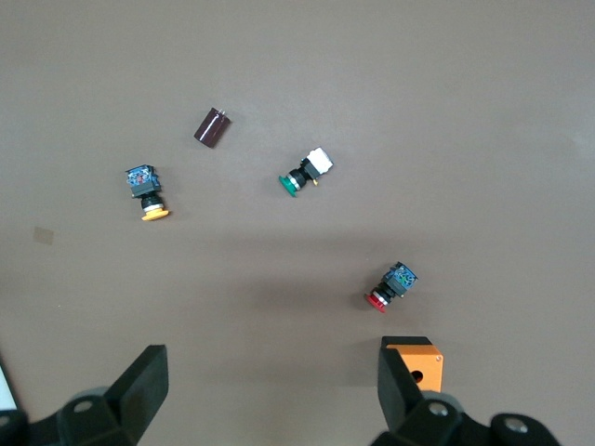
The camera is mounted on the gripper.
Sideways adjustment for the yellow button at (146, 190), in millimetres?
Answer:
left by 209 mm
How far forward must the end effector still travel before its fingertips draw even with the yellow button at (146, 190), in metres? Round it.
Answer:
0.37 m
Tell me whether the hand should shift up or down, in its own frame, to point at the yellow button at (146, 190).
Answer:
up
